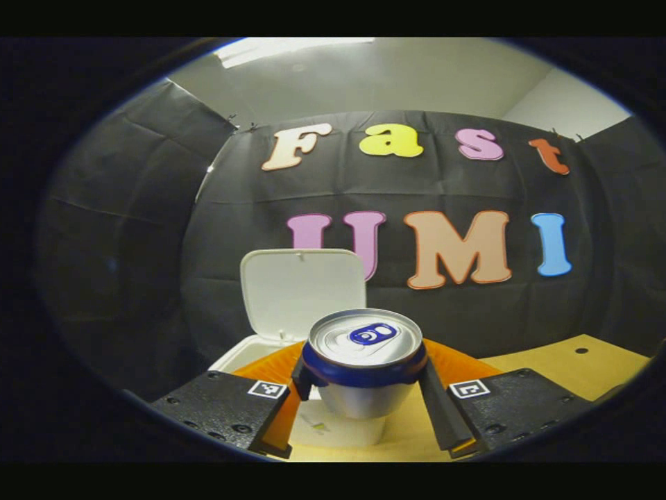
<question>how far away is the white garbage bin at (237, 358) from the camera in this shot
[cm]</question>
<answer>~25.9 cm.</answer>
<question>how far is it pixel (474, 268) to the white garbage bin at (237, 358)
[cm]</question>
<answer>~64.0 cm.</answer>
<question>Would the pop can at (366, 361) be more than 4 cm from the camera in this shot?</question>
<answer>Yep.</answer>
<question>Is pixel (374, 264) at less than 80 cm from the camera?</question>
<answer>Yep.</answer>
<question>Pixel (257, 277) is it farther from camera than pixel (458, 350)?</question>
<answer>Nope.</answer>
